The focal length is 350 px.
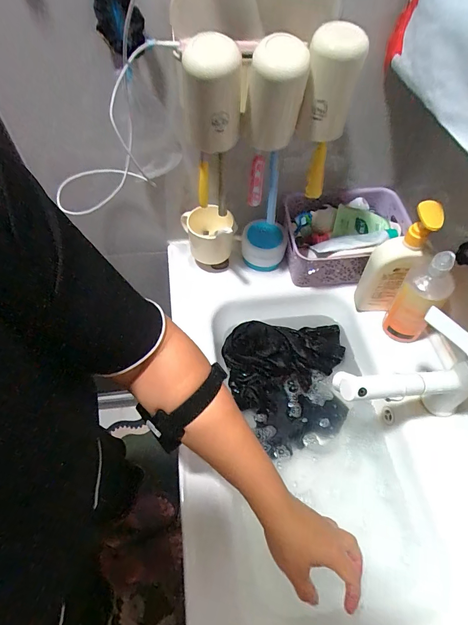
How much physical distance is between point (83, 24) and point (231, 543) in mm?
689

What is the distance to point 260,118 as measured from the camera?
576 mm

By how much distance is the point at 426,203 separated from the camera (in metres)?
0.489

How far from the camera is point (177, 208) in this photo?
704 mm

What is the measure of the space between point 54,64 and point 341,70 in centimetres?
37.6

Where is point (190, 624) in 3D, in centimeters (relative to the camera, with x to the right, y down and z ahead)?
(-5.3, 38.1, 42.5)

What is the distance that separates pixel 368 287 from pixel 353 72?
0.330 m

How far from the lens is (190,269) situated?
0.725 metres

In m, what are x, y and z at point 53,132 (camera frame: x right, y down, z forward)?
(-0.275, -0.274, 0.529)

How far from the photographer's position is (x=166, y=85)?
49.6 centimetres

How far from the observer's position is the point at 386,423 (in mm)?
591

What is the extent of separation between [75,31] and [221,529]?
0.671m

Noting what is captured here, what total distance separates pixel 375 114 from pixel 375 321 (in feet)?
1.201

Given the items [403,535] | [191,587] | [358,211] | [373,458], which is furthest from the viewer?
[358,211]

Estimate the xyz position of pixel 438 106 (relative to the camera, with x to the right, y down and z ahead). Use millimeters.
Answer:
(226, -227, 385)

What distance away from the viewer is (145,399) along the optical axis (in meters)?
0.355

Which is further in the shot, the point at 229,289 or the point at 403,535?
the point at 229,289

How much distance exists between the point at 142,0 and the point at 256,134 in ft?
0.915

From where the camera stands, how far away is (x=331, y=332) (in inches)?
28.28

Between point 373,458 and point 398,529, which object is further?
point 373,458

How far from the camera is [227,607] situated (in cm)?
43.8

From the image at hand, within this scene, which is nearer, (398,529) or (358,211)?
(398,529)

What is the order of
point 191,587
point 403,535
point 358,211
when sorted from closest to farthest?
point 191,587 < point 403,535 < point 358,211
